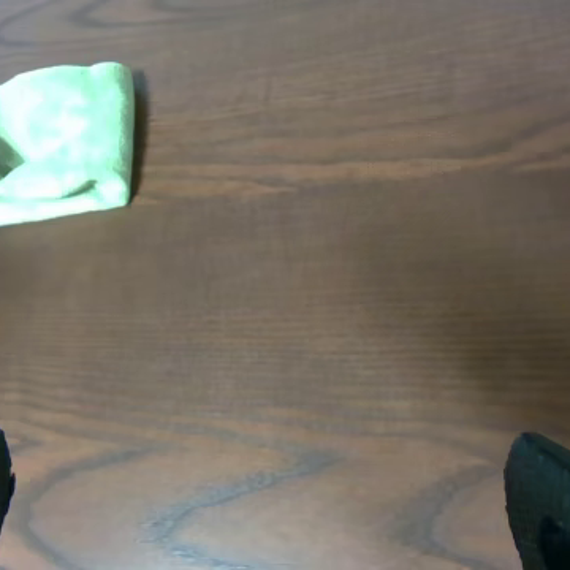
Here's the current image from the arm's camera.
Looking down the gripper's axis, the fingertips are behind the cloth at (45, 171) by 310 millimeters.
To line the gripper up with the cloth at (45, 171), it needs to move 158 millimeters to the left.
